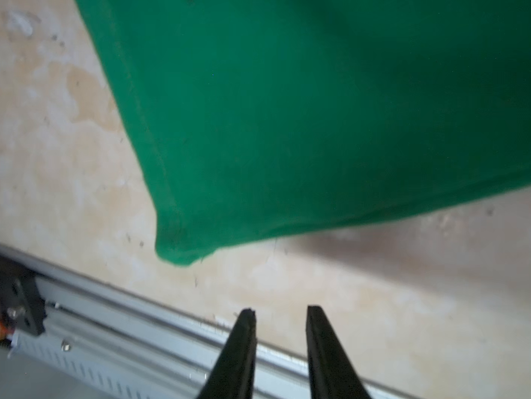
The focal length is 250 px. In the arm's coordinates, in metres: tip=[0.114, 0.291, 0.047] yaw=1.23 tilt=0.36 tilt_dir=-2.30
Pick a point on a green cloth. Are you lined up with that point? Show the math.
Green cloth: at (327, 96)
Going straight down, the gripper lands at: (303, 265)
Error right in the image ≈ 0.009 m
Error up in the image ≈ 0.076 m
Image right, in the arm's axes = (cos(yaw), sin(yaw)) = (cos(1.23), sin(1.23)) = (0.334, 0.942)
Image up, in the arm's axes = (-sin(yaw), cos(yaw)) = (-0.942, 0.334)
Move = error right × image right + error up × image up = 0.009 × (0.334, 0.942) + 0.076 × (-0.942, 0.334) = (-0.069, 0.034) m
Goal = tip + move = (0.114, 0.291) + (-0.069, 0.034) = (0.045, 0.325) m
Length of the move = √((-0.069)² + 0.034²) = 0.077 m
Lined up (within 0.02 m)? 0.077 ≥ 0.02, so no
